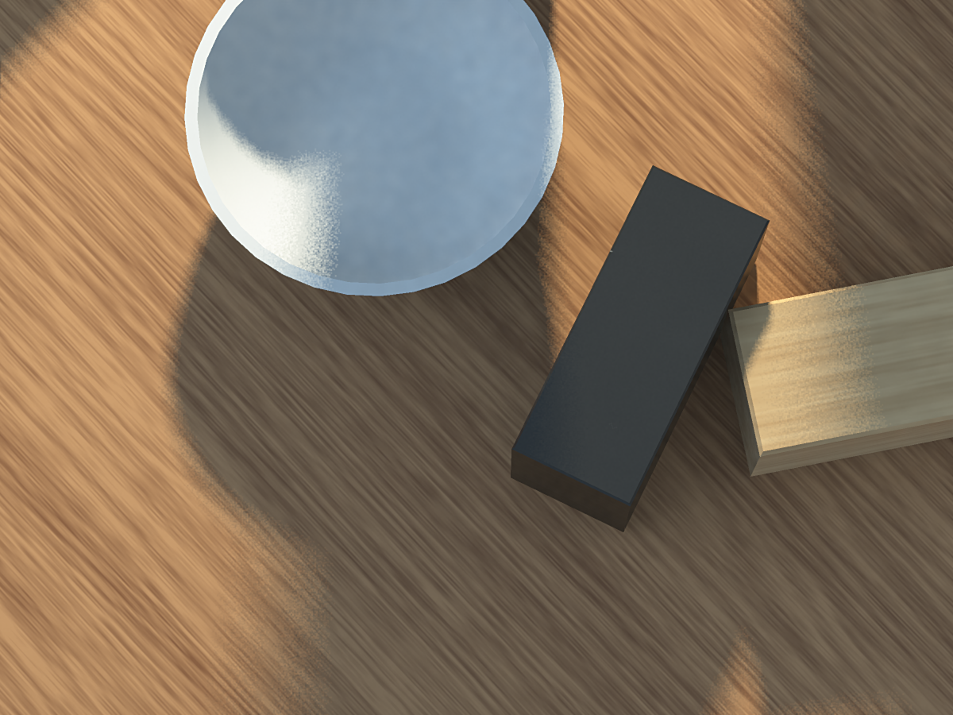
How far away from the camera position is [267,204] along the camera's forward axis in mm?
784

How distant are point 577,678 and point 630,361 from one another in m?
0.08

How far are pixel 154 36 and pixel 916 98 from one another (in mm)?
189

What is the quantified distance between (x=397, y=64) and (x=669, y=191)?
0.09 m

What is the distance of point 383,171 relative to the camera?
792 millimetres

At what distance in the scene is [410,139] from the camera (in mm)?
794

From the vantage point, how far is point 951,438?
2.567ft

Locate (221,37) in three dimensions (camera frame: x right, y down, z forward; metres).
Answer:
(-0.061, -0.076, 0.775)

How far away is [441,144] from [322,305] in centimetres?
4.9

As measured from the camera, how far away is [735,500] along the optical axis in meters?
0.78

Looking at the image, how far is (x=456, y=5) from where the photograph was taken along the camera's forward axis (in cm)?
78.8

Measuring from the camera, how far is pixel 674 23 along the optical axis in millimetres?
804

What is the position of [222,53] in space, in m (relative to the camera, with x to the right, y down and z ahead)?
(-0.061, -0.073, 0.778)

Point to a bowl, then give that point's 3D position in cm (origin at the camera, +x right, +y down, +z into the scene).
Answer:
[374,134], at (-2.5, -5.4, 79.4)

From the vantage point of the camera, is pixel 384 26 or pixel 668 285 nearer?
pixel 668 285

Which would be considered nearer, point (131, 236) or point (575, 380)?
point (575, 380)

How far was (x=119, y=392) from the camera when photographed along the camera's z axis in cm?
78.6
